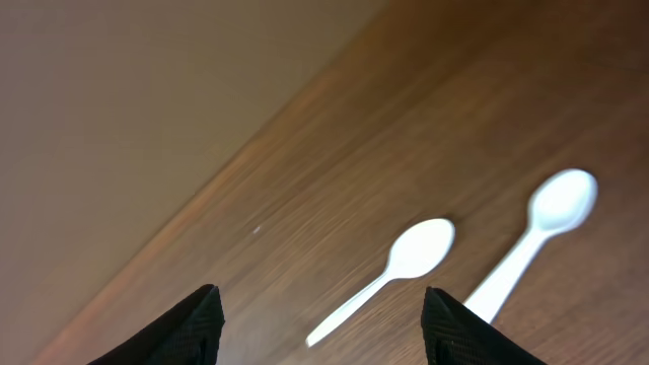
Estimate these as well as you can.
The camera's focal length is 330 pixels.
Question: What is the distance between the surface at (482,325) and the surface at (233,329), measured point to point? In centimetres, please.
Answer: About 32.7 centimetres apart.

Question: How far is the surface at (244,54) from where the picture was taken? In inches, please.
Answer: Maybe 12.9 inches.

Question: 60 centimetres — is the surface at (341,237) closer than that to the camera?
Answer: yep

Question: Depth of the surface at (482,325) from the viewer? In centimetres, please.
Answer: About 6.9 centimetres from the camera.

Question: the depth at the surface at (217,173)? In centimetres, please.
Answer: About 42.7 centimetres.

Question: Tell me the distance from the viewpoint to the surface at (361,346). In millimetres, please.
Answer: 287 millimetres, roughly.

